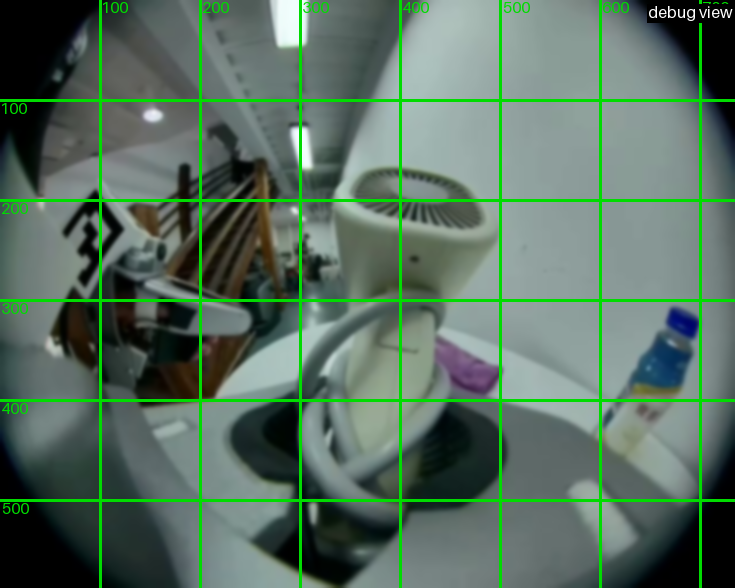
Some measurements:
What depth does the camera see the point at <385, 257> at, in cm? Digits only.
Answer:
6.8
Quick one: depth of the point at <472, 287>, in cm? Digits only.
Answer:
47.6
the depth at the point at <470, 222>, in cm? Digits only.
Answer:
6.9
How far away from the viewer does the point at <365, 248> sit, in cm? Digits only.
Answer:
6.8
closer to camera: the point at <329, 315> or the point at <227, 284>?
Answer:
point at <227, 284>
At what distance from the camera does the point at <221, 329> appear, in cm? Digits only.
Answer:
13.0
